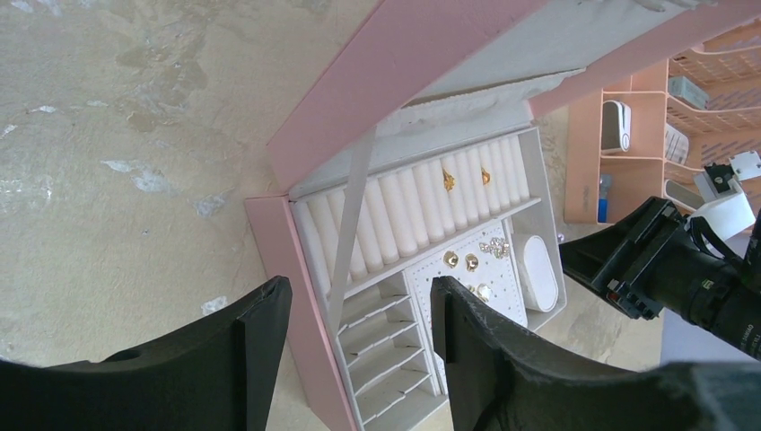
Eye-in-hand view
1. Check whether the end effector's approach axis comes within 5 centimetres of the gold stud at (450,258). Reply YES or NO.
NO
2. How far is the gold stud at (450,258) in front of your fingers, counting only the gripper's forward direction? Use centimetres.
8.5
